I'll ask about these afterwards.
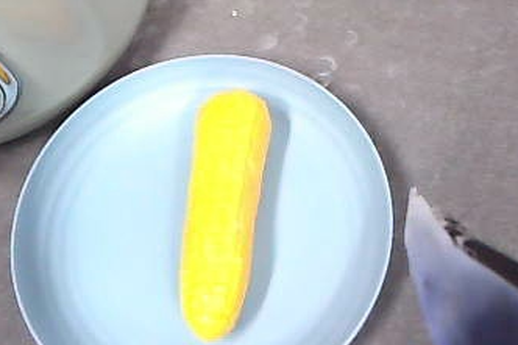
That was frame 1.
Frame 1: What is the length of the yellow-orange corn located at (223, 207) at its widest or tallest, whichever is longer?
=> Roughly 5.2 inches
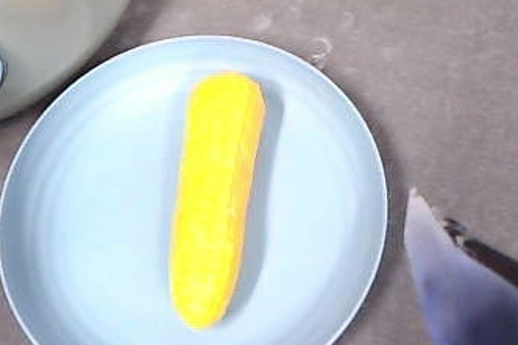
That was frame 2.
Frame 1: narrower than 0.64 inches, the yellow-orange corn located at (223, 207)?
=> No
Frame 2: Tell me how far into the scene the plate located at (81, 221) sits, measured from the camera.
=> Roughly 15.1 inches
